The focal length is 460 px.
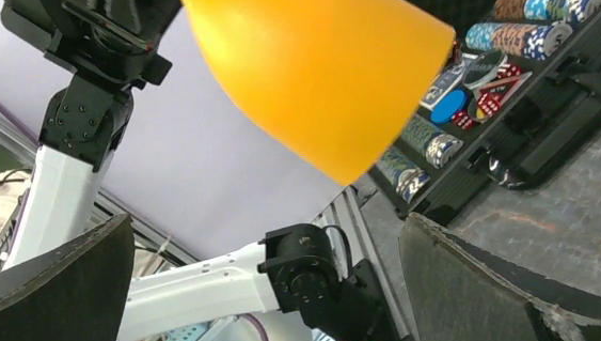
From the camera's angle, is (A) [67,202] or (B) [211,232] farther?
(B) [211,232]

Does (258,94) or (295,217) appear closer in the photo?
(258,94)

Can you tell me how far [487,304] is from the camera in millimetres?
91

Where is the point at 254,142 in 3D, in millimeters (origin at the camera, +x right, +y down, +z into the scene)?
(-77, -46, 767)

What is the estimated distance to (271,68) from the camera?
178mm

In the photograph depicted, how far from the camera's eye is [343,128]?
182 mm

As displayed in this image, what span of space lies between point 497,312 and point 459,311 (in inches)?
0.70

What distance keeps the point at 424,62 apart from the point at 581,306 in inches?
4.41

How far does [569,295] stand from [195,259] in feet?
2.662

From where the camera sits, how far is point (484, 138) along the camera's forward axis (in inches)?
19.54

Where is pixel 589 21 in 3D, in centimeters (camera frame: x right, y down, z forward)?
(28.8, -14.8, 47.6)

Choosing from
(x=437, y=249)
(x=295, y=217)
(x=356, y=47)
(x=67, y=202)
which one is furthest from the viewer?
(x=295, y=217)

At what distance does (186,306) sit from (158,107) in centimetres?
37.4

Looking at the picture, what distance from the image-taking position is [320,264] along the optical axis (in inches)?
17.85

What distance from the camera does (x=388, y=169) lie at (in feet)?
1.972

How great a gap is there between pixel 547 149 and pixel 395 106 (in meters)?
0.349

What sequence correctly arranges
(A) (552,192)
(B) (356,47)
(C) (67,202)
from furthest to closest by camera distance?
(A) (552,192)
(C) (67,202)
(B) (356,47)

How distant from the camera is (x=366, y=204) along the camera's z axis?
717mm

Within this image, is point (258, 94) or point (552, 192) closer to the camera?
point (258, 94)

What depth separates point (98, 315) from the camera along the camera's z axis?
114mm

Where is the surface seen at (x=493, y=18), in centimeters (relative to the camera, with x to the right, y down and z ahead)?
(26.2, -20.6, 64.2)

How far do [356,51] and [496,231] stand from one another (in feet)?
1.188

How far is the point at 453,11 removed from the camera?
668 millimetres
